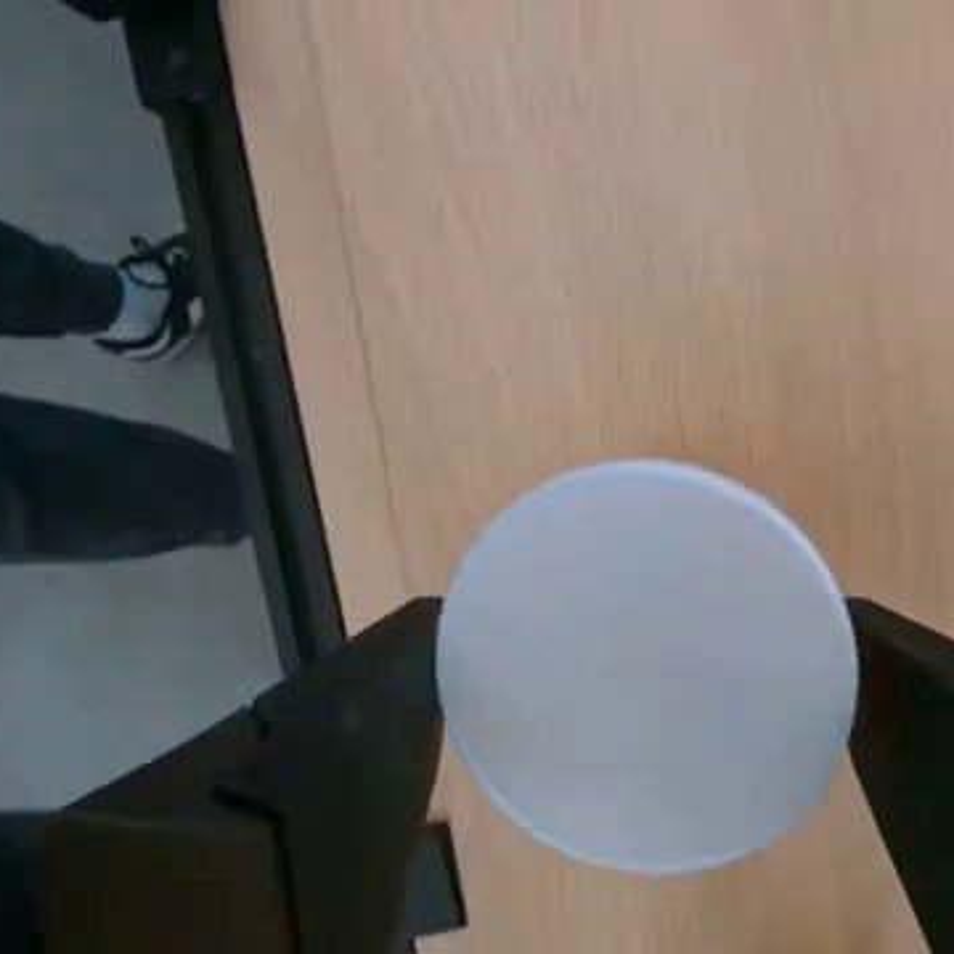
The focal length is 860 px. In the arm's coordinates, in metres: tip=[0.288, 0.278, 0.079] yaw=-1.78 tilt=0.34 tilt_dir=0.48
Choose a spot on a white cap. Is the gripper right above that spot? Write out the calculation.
White cap: at (647, 650)
Where the gripper would land: (651, 629)
Offset right in the image ≈ 0.002 m
Offset up in the image ≈ 0.004 m
Image right, in the arm's axes = (cos(yaw), sin(yaw)) = (cos(-1.78), sin(-1.78)) = (-0.208, -0.978)
Image up, in the arm's axes = (-sin(yaw), cos(yaw)) = (0.978, -0.208)
Move = offset right × image right + offset up × image up = 0.002 × (-0.208, -0.978) + 0.004 × (0.978, -0.208) = (0.003, -0.003) m
Target = tip + move = (0.288, 0.278) + (0.003, -0.003) = (0.291, 0.275) m
Length of the move = √(0.003² + (-0.003)²) = 0.004 m
Lined up (within 0.02 m)? 0.004 < 0.02, so yes
